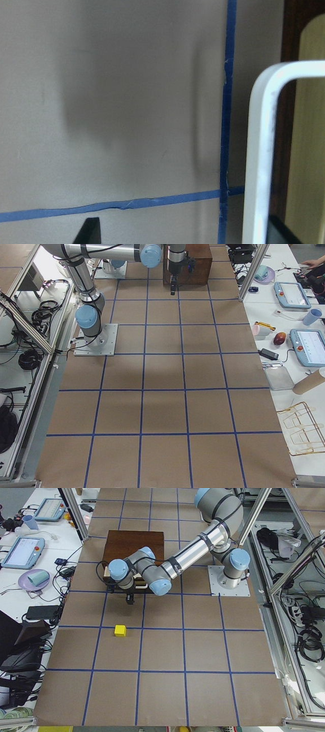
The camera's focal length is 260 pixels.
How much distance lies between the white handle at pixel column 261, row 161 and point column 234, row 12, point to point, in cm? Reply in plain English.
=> The distance of the white handle at pixel column 261, row 161 from point column 234, row 12 is about 16.7cm.
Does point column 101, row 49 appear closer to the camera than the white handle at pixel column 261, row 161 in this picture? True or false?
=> false
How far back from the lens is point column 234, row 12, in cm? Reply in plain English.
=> The range from the camera to point column 234, row 12 is 26.4cm.
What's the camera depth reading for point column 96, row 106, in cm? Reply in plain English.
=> By my estimate, point column 96, row 106 is 24.9cm from the camera.
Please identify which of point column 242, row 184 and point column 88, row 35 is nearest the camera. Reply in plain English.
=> Between point column 242, row 184 and point column 88, row 35, the one closer to the camera is point column 88, row 35.
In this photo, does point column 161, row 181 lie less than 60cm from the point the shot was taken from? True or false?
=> true
